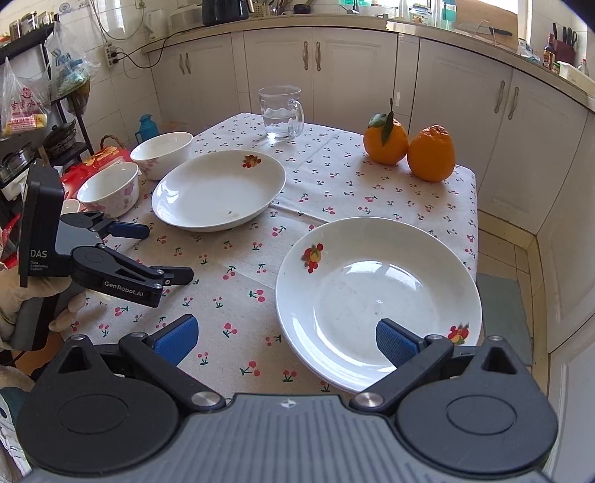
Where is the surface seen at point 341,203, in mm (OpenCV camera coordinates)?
(70, -68, 356)

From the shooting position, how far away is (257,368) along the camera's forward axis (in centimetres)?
21.1

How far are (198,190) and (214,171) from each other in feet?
0.136

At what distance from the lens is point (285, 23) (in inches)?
34.75

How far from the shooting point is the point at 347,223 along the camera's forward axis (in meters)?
0.272

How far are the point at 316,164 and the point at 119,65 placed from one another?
1.717 metres

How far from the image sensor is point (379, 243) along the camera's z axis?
0.273 meters

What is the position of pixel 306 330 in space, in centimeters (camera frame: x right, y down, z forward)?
(1.5, 5.9, 21.4)

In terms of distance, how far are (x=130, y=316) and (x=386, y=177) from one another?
399mm

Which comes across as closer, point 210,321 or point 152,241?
point 210,321

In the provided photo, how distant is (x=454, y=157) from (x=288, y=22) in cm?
102.5

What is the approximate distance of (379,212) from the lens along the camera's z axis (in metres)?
0.342

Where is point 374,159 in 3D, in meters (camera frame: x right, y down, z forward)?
(0.144, -0.161, 0.429)

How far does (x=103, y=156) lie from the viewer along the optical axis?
59.7cm

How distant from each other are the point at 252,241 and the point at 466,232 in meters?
0.278

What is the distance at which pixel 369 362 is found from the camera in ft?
0.663

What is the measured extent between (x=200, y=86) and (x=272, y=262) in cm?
157.4

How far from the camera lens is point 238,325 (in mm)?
239

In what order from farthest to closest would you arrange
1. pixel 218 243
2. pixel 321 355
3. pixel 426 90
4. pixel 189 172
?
pixel 426 90 > pixel 189 172 > pixel 218 243 > pixel 321 355

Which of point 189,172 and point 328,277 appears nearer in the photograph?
point 328,277

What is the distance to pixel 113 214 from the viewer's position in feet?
1.116

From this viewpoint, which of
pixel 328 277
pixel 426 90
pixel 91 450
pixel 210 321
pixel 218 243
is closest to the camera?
pixel 91 450
